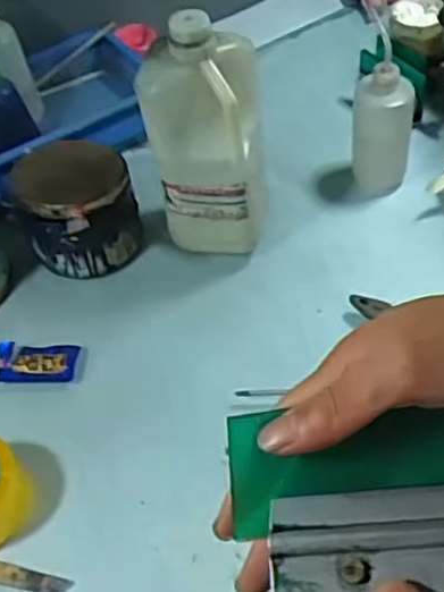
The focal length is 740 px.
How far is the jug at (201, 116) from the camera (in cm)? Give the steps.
Edges: (191, 8), (209, 252)
Actual span ≈ 28.0 cm
Span in the image = √((209 - 191)² + (252 - 8)²) = 245 px
Depth = focal length · actual span / span in the image = 740 · 28.0 / 245 = 84.6 cm
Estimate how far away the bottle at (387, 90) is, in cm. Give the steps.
Edges: (381, 16), (359, 192)
Actual span ≈ 22.6 cm
Span in the image = √((381 - 359)² + (192 - 16)²) = 177 px
Depth = focal length · actual span / span in the image = 740 · 22.6 / 177 = 94.5 cm
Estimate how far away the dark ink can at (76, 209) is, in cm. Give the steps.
Edges: (76, 139), (76, 279)
Actual span ≈ 17.2 cm
Span in the image = 279 - 139 = 140 px
Depth = focal length · actual span / span in the image = 740 · 17.2 / 140 = 90.9 cm
